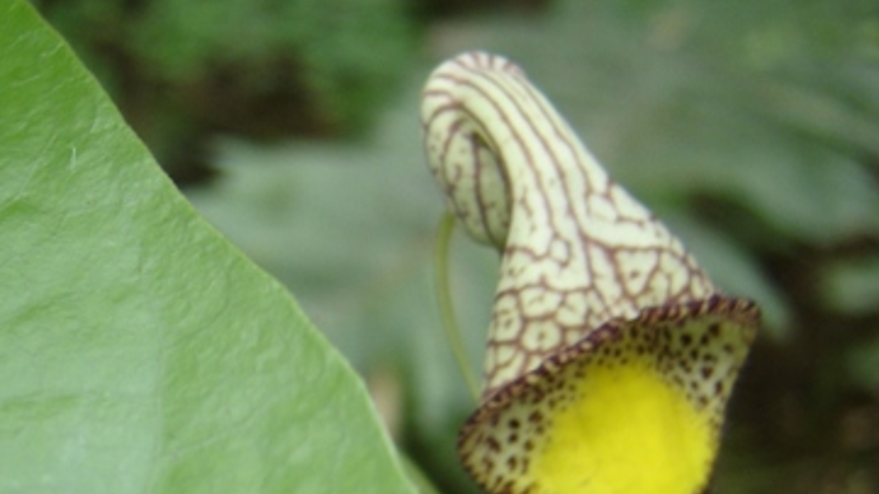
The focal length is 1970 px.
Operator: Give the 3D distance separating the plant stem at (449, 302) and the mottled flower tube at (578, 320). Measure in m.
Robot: 0.018 m
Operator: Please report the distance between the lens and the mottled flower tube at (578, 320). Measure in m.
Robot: 0.147 m
